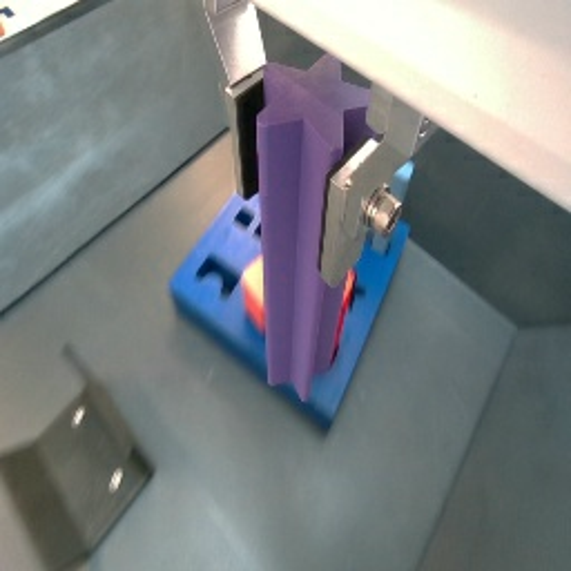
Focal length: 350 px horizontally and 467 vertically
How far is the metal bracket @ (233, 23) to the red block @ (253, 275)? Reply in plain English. It comes to 10.0 inches.
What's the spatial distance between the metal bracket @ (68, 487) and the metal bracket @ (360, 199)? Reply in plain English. Approximately 16.0 inches.
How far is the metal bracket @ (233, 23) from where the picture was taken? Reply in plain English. Maybe 4.9 inches.
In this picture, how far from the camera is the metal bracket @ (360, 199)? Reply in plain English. That's 4.1 inches.
